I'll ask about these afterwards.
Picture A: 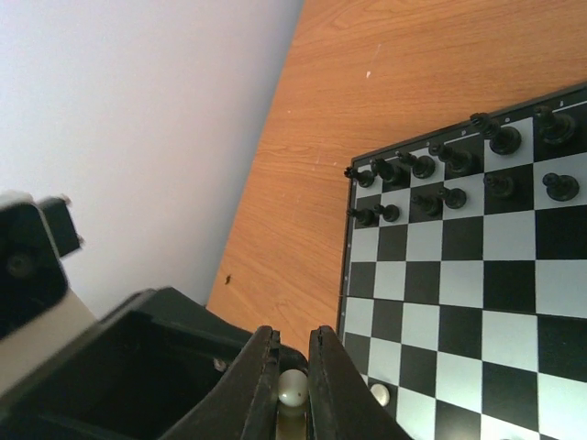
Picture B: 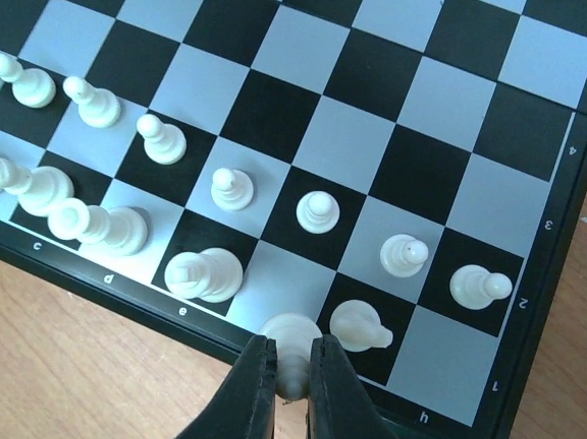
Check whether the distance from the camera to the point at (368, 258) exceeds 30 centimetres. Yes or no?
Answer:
No
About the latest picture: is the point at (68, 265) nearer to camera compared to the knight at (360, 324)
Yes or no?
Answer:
No
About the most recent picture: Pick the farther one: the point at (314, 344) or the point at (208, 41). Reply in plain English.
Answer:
The point at (208, 41) is further.
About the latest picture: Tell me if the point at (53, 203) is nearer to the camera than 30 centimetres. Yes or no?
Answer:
Yes
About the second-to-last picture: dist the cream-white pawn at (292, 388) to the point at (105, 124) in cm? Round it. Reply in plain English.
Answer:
56 centimetres or so.
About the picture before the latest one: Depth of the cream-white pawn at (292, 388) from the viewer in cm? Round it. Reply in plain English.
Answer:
Close to 8 centimetres.
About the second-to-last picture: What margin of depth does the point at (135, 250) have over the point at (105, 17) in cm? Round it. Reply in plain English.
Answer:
That's about 9 centimetres.
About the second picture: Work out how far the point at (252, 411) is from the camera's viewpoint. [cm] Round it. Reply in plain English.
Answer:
Its depth is about 6 centimetres.
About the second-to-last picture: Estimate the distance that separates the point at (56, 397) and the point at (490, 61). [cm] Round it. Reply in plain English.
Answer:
approx 35 centimetres
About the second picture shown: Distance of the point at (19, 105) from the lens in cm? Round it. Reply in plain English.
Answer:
Estimated at 16 centimetres.
